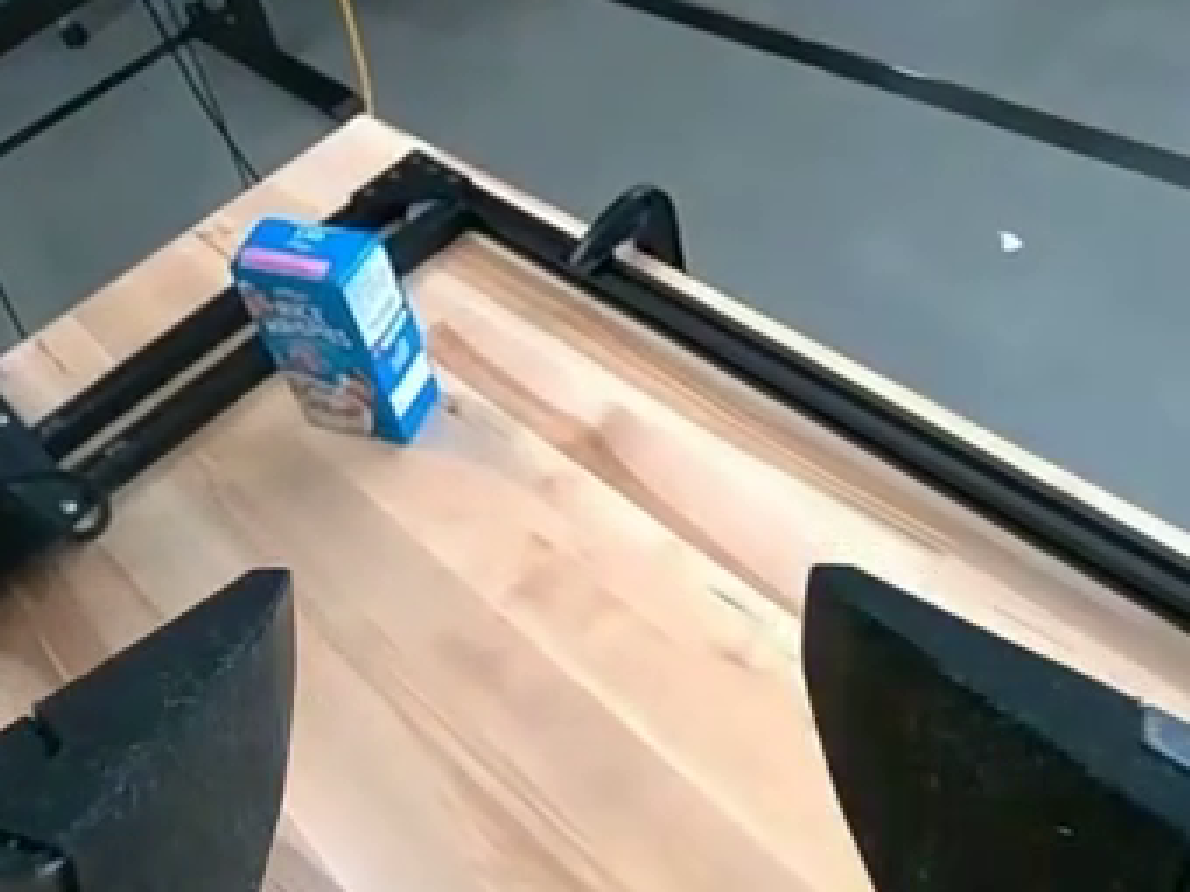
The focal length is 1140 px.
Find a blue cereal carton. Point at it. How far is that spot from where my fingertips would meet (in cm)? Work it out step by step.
Where the fingertips would meet: at (566, 614), depth: about 10.9 cm
Blue cereal carton: at (313, 274), depth: about 56.7 cm
Ahead = object depth - fingertip depth = 56.7 - 10.9 = 45.8 cm
Right of the fingertips: about -8.2 cm
Down from the fingertips: about -9.1 cm
Distance = sqrt(ahead^2 + right^2 + down^2) = sqrt(45.8^2 + (-8.2)^2 + (-9.1)^2) = 47.4 cm
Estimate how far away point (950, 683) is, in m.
0.079
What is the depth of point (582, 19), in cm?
273.4
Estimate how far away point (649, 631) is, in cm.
52.7
